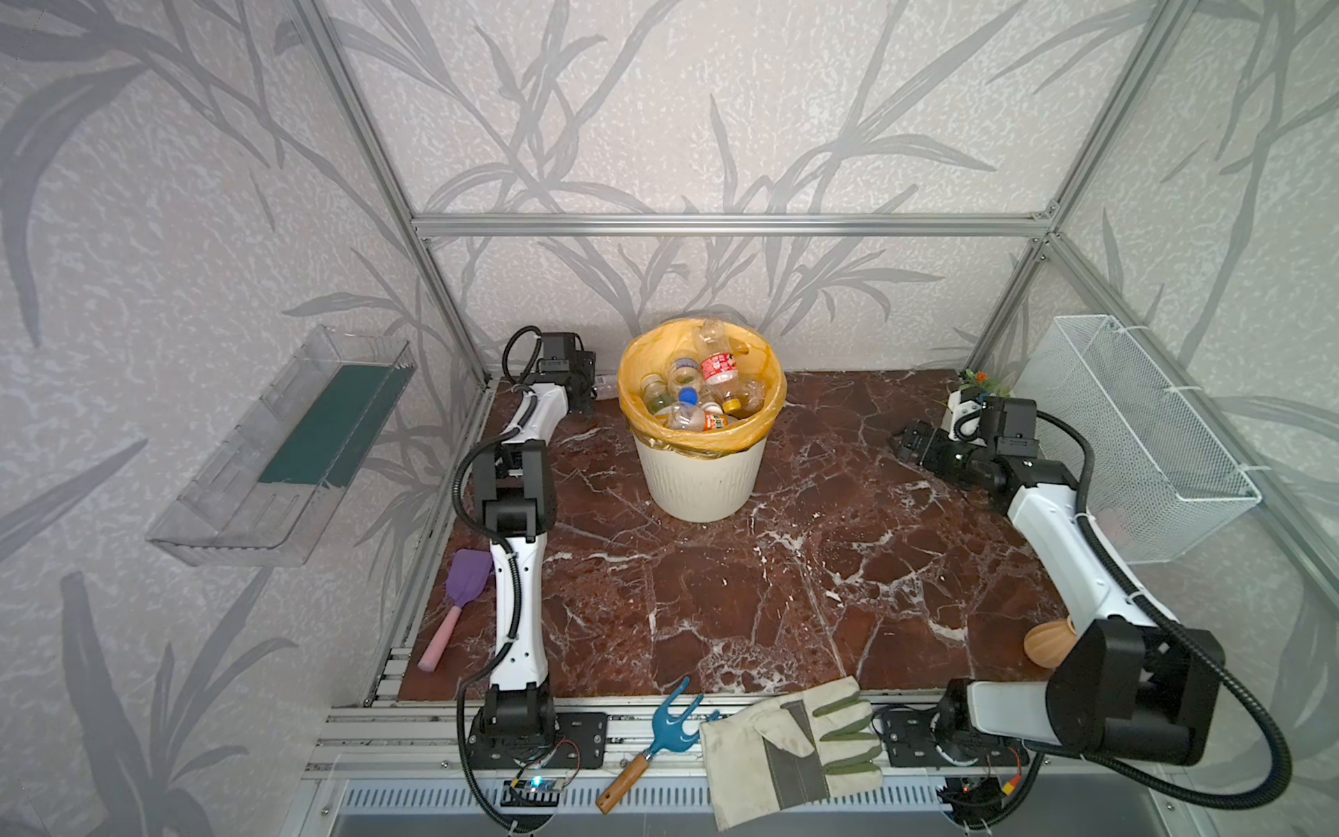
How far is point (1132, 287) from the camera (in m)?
0.814
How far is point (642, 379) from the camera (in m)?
0.921
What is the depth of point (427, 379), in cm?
105.8
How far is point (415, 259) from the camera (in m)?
0.988
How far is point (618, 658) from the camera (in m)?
0.830
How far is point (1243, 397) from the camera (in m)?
0.646
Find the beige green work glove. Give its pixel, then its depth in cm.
(821, 741), 74.1 cm
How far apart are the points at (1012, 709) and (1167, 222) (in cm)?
72.0
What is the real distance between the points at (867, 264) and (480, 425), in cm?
91.2
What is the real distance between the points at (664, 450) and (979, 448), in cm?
44.8
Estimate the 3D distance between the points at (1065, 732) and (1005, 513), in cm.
22.8
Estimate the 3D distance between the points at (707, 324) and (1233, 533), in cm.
77.5
